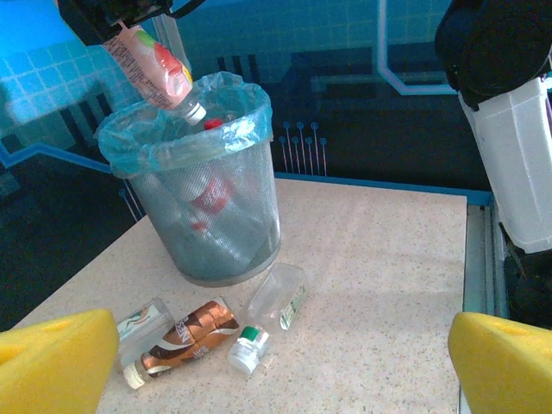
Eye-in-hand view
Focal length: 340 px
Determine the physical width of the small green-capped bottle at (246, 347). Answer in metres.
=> 0.039 metres.
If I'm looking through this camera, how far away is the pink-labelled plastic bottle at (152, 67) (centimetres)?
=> 38.3 centimetres.
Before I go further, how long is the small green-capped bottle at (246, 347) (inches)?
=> 2.2 inches.
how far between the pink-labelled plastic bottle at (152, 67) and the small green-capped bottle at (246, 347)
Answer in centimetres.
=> 36.5 centimetres.
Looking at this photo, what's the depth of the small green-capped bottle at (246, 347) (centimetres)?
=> 44.1 centimetres.
